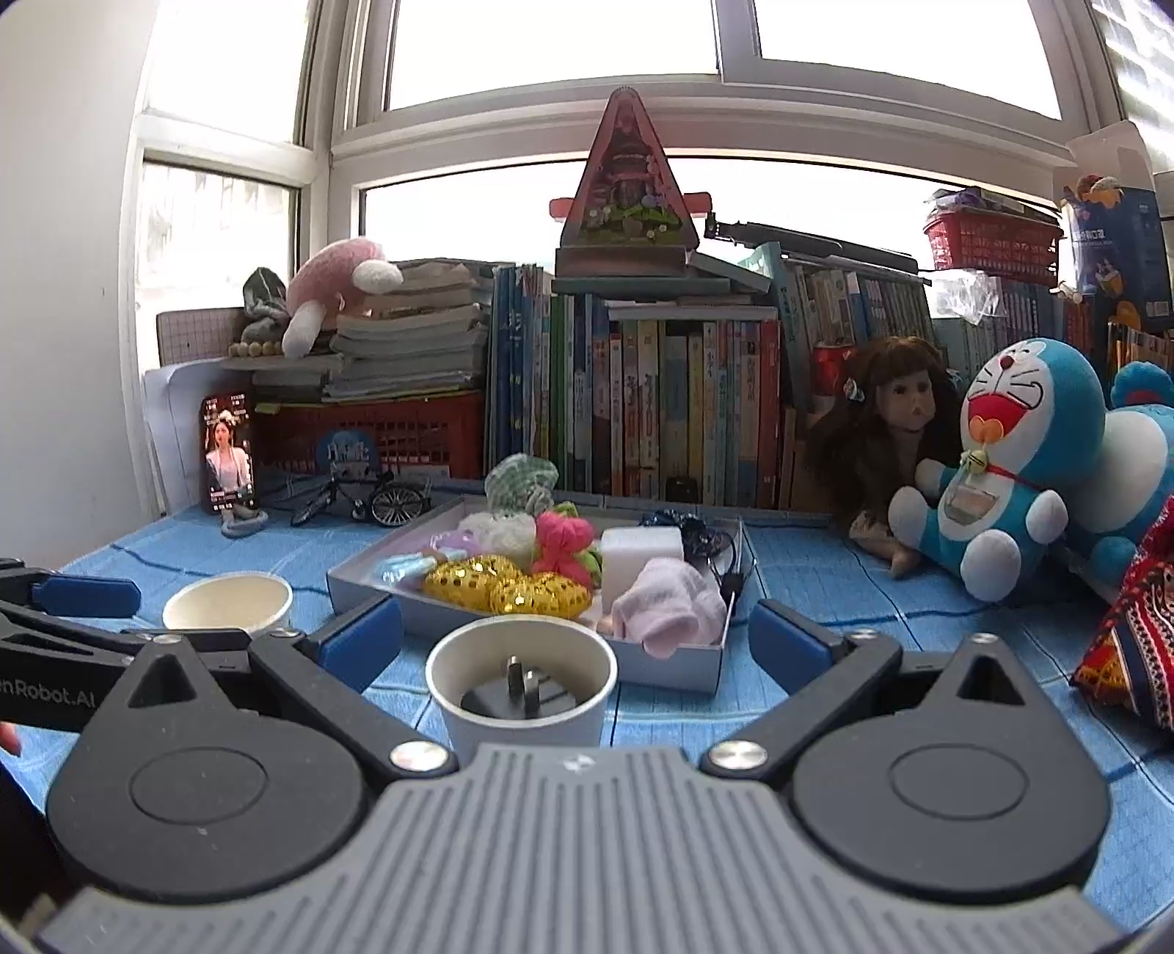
Suppose both were swapped for identical balls at the same spots. Which ball would appear tinier, the blue cat plush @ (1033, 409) or the doll? Answer: the doll
Is the claim 'the blue cat plush is not on the right side of the photo' correct? Answer: no
If the gripper traveled in a straight line from the camera to each object, which trip would be shorter, the blue cat plush or the doll? Answer: the blue cat plush
Which direction, right or left, would you tug the blue cat plush to get it nearer the middle of the image? Answer: left
